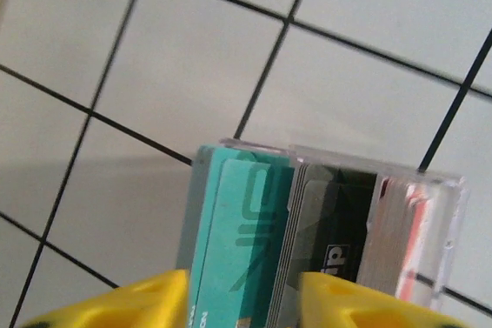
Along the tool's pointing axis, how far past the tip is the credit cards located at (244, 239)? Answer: 1.9 inches from the fingertips.
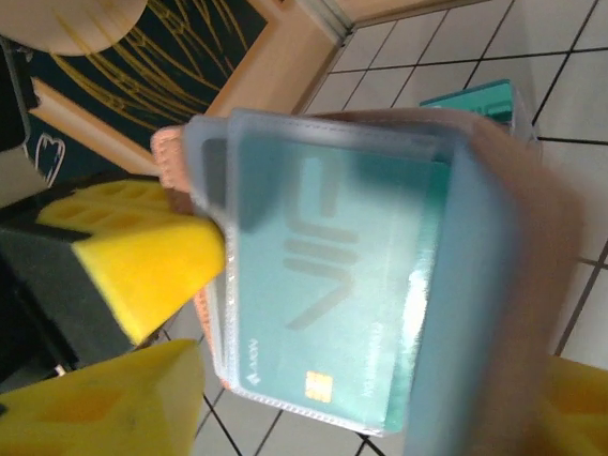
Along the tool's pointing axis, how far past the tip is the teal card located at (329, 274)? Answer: 1.0 inches from the fingertips.
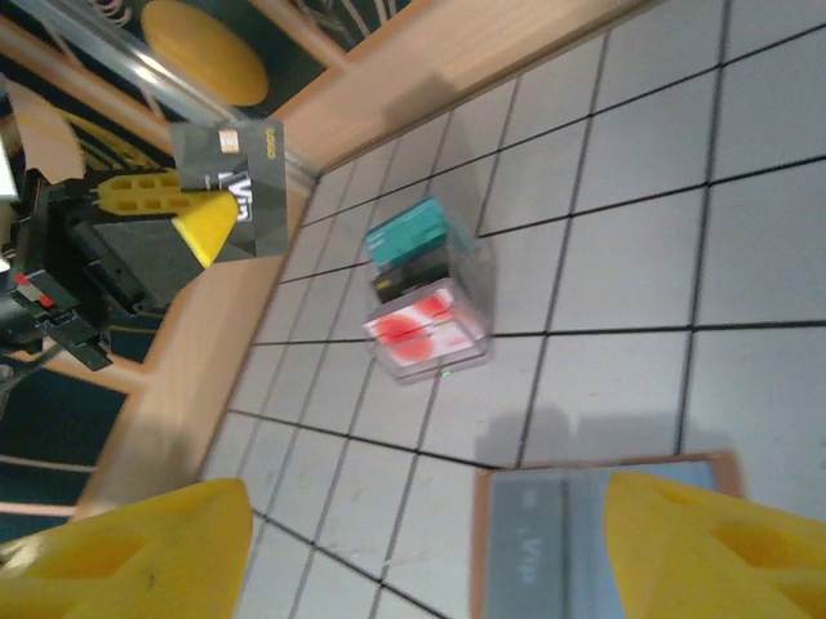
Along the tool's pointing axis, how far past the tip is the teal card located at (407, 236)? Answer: 13.8 inches from the fingertips.
